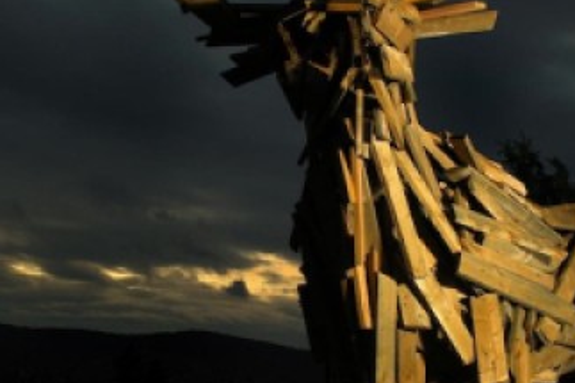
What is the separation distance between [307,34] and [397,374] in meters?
3.35

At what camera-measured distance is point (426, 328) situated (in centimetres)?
996

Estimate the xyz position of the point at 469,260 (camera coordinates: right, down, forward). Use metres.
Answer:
(1.75, 0.67, 10.32)

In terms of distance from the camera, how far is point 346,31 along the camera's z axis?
10.1 metres

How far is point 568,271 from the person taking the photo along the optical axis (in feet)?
40.3

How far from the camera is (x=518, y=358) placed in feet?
35.5

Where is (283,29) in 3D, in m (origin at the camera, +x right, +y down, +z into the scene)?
(-0.04, -1.58, 10.42)

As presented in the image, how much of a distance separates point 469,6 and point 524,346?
3582 mm

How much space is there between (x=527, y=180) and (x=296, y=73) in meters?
20.1

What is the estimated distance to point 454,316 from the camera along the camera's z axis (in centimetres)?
1008

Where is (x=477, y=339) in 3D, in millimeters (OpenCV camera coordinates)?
(1825, 1417, 10263)

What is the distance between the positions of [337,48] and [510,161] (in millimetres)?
20702

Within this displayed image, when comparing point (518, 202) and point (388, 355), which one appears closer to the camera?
point (388, 355)

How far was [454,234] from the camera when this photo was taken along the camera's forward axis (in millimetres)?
10477

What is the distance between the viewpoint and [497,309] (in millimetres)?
10511

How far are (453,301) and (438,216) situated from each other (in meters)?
0.83

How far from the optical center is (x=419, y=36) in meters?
10.9

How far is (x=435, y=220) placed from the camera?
33.7 ft

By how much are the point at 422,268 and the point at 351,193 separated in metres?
0.95

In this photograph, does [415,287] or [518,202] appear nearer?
[415,287]
